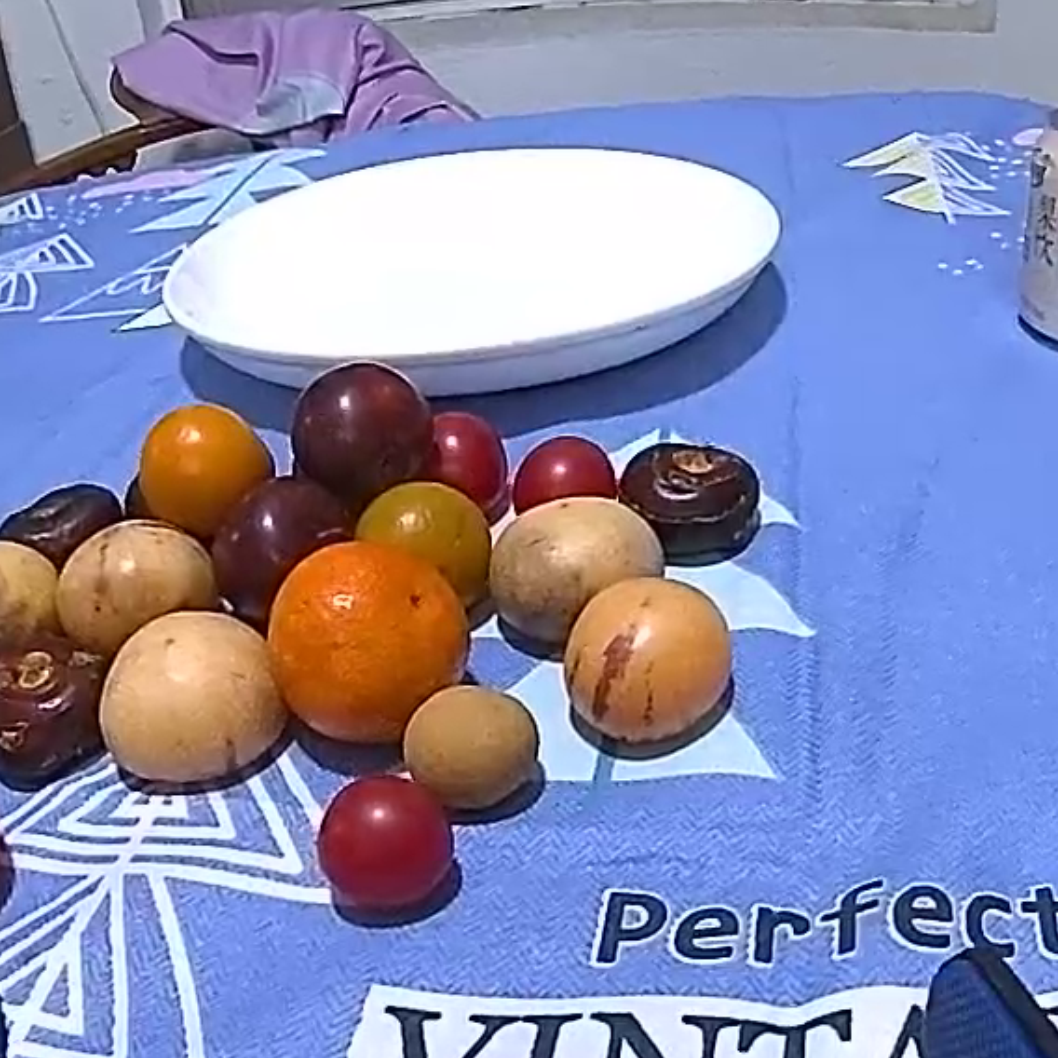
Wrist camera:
Edge to edge, how wide is the small red tomato at (x=384, y=837), in metres?
0.028 meters.

Say which is nearer to the lens: the white oval plate or the small red tomato at (x=384, y=837).
The small red tomato.

Estimate the real-world distance between the white oval plate at (x=477, y=274) and the small red tomato at (x=384, y=837). I need it in metres.
0.337 meters.

